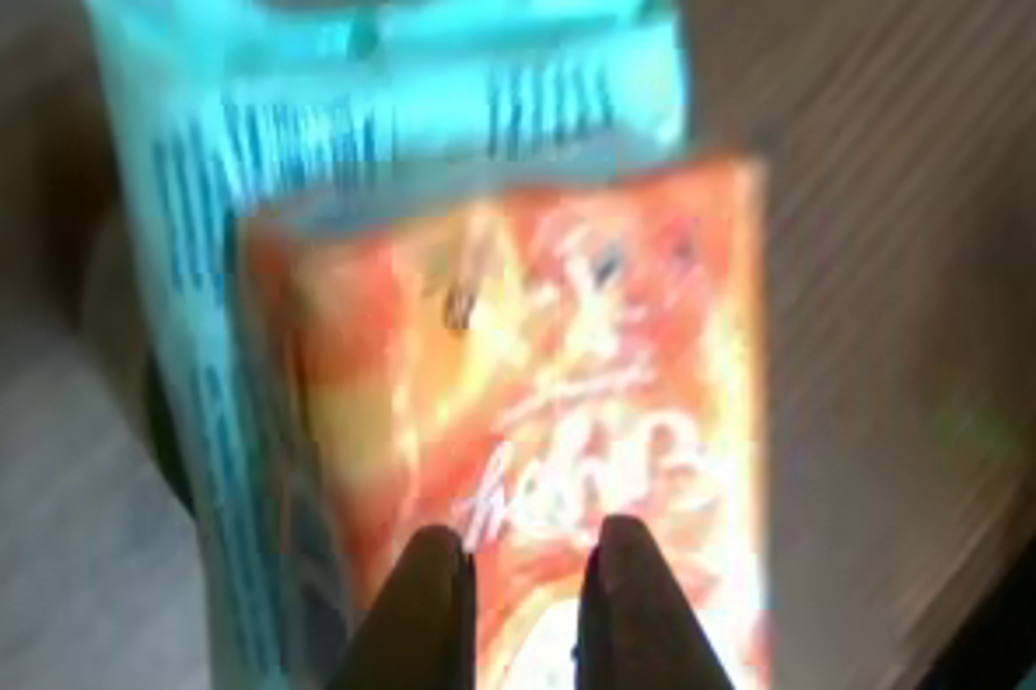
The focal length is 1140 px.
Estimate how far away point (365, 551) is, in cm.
11.8
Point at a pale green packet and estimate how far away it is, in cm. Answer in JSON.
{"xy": [274, 99], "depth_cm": 12.7}
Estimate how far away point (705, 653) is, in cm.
7.0
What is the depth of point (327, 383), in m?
0.115
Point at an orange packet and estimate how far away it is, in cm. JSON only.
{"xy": [509, 330], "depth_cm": 12.0}
